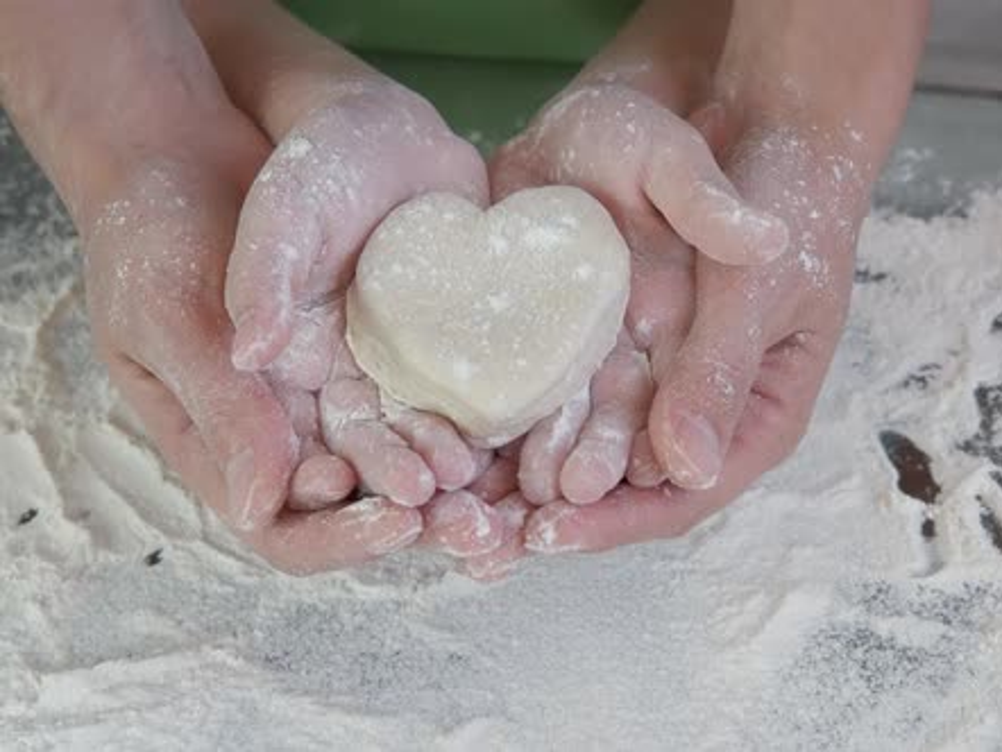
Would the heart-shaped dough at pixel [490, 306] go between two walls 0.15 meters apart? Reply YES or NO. YES.
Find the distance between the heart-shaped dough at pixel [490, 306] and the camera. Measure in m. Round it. 0.70
